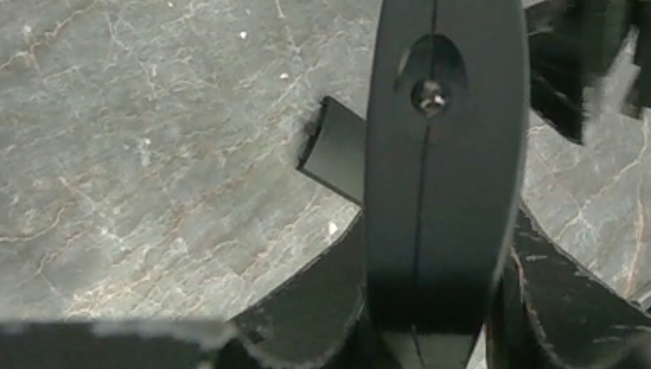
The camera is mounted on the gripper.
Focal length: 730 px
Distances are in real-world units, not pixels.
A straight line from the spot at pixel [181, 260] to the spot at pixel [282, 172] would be 2.3 inches long.
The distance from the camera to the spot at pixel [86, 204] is 11.0 inches.
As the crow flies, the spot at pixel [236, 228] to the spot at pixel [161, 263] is 1.4 inches.
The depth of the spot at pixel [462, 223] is 2.7 inches.
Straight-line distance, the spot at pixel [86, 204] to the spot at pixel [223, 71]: 3.0 inches.
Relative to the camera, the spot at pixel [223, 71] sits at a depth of 12.4 inches.
